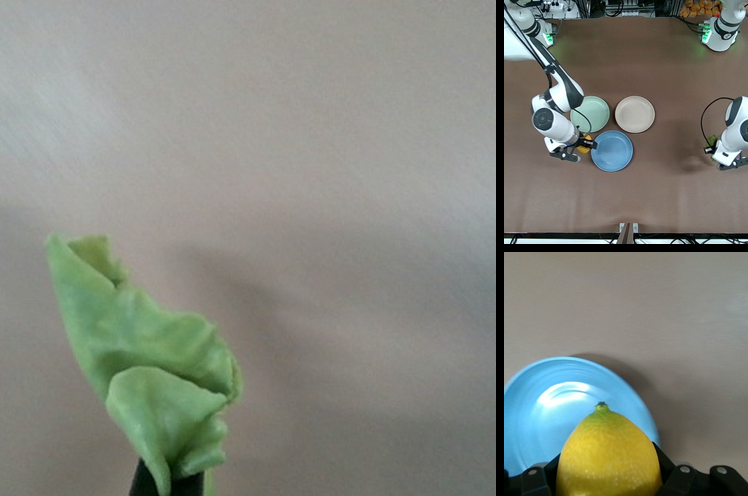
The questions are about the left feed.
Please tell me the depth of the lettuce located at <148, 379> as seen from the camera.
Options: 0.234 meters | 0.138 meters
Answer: 0.138 meters
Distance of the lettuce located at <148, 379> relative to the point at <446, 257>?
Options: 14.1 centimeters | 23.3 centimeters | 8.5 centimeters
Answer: 14.1 centimeters
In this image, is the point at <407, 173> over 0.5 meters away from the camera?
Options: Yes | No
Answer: No
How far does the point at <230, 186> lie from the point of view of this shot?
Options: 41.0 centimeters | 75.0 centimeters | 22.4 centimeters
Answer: 22.4 centimeters
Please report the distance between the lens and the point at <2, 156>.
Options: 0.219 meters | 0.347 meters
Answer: 0.219 meters
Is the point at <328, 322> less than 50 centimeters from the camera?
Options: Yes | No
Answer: Yes
